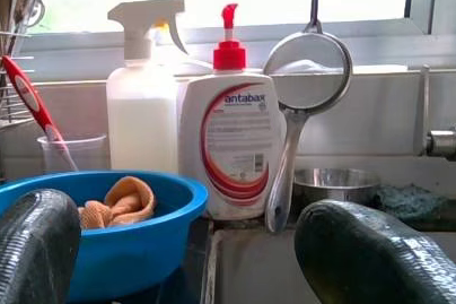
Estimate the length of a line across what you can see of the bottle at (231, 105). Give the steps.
Actual span: about 16.2 cm
Endpoints: (226, 220), (235, 40)
Apparent span = sqrt((235 - 226)^2 + (220 - 40)^2) = 180 px
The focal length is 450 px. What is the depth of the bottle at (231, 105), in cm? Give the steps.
Depth = focal length * actual span / apparent span = 450 * 16.2 / 180 = 40.5 cm
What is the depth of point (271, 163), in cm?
41.1
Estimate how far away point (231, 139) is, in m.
0.40
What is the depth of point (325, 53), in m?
0.42
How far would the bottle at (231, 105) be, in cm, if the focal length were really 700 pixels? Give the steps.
Depth = focal length * actual span / apparent span = 700 * 16.2 / 180 = 63.0 cm
